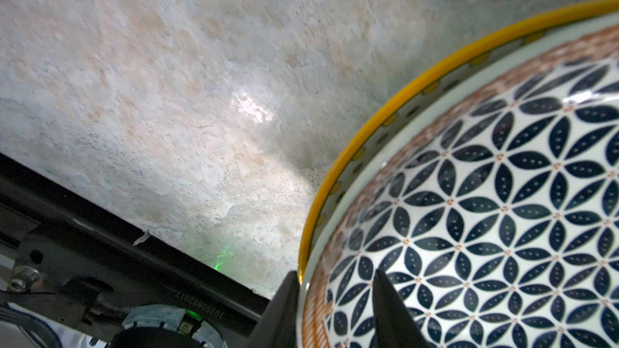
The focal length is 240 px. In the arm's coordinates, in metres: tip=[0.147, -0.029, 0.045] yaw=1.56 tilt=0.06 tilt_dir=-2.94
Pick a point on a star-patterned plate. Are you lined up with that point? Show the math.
Star-patterned plate: pixel (516, 217)
Where the gripper would land: (334, 281)
Gap right in the picture: about 0.084 m
Gap up in the picture: about 0.011 m
Picture right, in the arm's axes = (cos(yaw), sin(yaw)) = (cos(1.56), sin(1.56)) = (0.011, 1.000)
Picture up, in the arm's axes = (-sin(yaw), cos(yaw)) = (-1.000, 0.011)
Move = gap right * picture right + gap up * picture up = 0.084 * (0.011, 1.000) + 0.011 * (-1.000, 0.011) = (-0.010, 0.084) m
Goal = tip + move = (0.147, -0.029) + (-0.010, 0.084) = (0.137, 0.055) m
Distance to move = sqrt((-0.010)^2 + 0.084^2) = 0.085 m
Lined up (within 0.02 m)? 0.085 >= 0.02, so no
